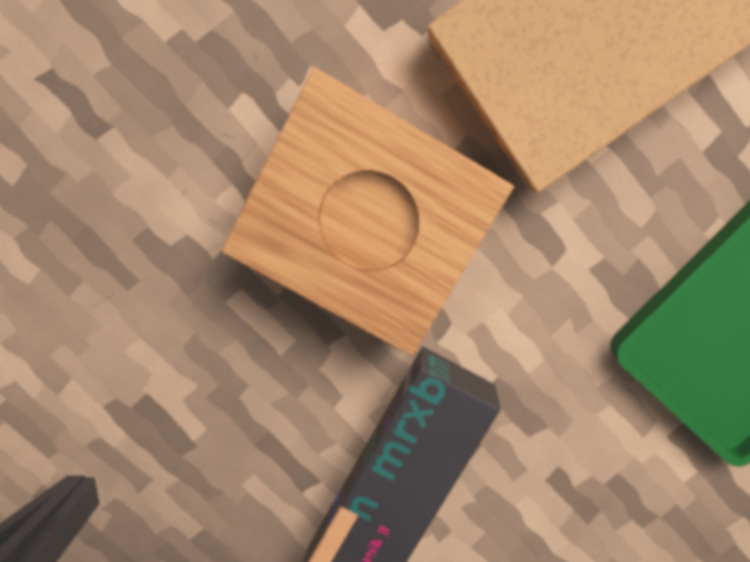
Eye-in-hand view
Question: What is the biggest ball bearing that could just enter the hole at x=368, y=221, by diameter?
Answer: 3.6cm.

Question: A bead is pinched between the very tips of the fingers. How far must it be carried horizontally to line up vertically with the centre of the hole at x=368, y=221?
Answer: 3.0cm.

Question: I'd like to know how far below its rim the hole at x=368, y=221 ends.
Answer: 0.6cm.

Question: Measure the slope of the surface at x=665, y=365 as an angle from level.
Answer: 0 degrees.

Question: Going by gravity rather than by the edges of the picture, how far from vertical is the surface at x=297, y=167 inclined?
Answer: 90 degrees.

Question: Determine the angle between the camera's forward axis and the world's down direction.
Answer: 12 degrees.

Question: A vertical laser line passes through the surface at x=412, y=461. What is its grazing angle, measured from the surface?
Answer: 90 degrees.

